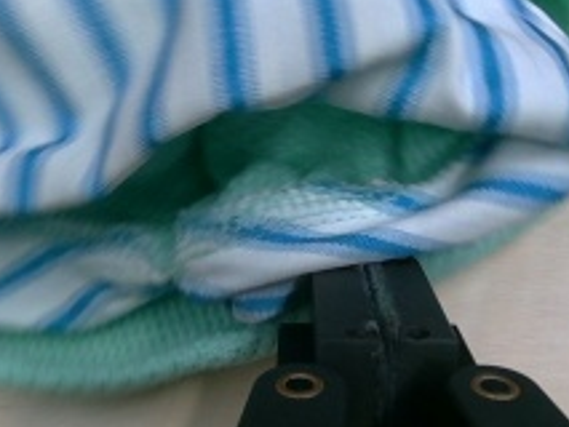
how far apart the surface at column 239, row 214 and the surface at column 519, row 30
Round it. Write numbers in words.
Five centimetres.
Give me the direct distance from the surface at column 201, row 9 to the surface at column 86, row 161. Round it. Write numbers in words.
Three centimetres.
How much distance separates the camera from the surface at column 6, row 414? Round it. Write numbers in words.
Eleven centimetres.
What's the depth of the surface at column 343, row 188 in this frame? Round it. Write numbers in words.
Ten centimetres.
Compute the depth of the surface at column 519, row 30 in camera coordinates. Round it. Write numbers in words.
Nine centimetres.
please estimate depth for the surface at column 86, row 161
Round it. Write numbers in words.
Nine centimetres.
